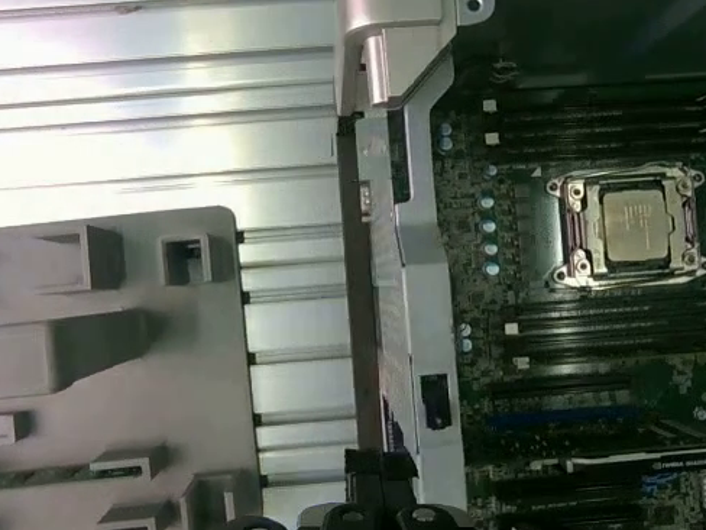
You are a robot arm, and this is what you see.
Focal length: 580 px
The z-distance from the camera to point (51, 400) is 358 millimeters.
Seen from the camera, point (162, 6) lies at a depth of 375 millimeters.
The segment joining point (51, 400) and point (402, 131) has a length of 285 millimeters.
Point (235, 464) sits 363 millimeters from the camera.
